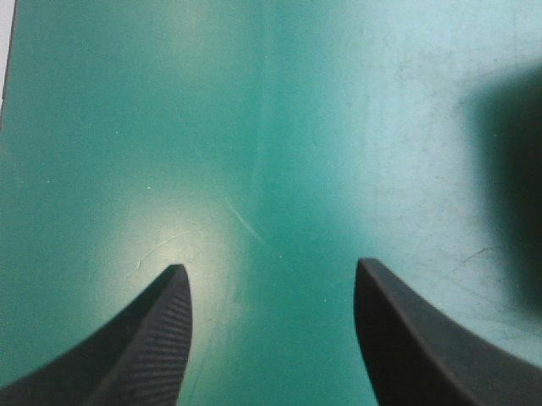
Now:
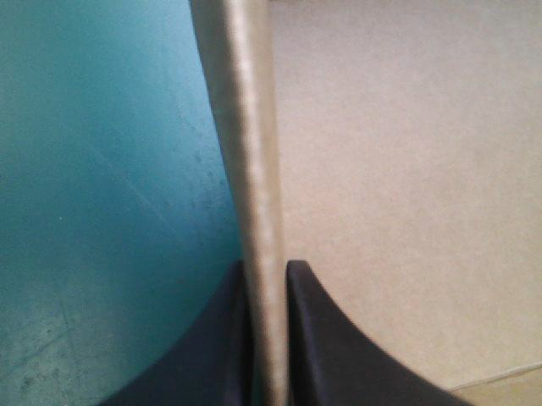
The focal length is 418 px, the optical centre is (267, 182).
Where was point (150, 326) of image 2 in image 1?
out of view
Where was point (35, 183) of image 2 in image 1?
out of view
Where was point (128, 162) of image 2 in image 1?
out of view
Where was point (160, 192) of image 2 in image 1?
out of view
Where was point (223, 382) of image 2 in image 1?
on the gripper
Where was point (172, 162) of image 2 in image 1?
out of view
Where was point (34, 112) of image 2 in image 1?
out of view
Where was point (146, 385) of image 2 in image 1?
on the gripper
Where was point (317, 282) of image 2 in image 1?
on the gripper
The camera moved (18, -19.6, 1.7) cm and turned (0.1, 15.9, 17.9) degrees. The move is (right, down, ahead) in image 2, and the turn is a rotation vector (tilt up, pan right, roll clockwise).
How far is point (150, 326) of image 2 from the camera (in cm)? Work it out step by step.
Same point in image 1: out of view, so can't triangulate
Depth ~ 27.4 cm
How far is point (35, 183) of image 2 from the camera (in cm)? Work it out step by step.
Same point in image 1: out of view, so can't triangulate
Depth ~ 27.8 cm
